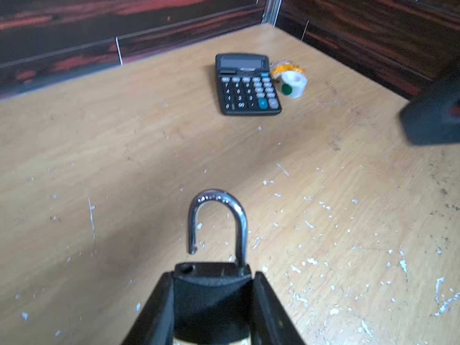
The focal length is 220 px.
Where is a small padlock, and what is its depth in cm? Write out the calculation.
Pixel: (211, 319)
Edge pixels: (175, 266), (249, 266)
Span in the image = 249 − 175 = 74 px
True span ≈ 3.0 cm
Distance = focal length × true span ÷ span in the image = 220 × 3.0 ÷ 74 = 8.9 cm
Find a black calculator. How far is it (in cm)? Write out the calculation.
Pixel: (246, 90)
Edge pixels: (218, 86), (271, 82)
Span in the image = √((271 − 218)² + (86 − 82)²) = 53 px
True span ≈ 11.1 cm
Distance = focal length × true span ÷ span in the image = 220 × 11.1 ÷ 53 = 46.1 cm
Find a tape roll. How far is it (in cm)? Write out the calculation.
Pixel: (294, 80)
Edge pixels: (287, 96), (297, 71)
Span in the image = √((297 − 287)² + (96 − 71)²) = 27 px
True span ≈ 5.5 cm
Distance = focal length × true span ÷ span in the image = 220 × 5.5 ÷ 27 = 44.8 cm
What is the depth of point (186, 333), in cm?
8.3
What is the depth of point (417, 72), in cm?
50.7
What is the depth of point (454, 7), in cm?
42.7
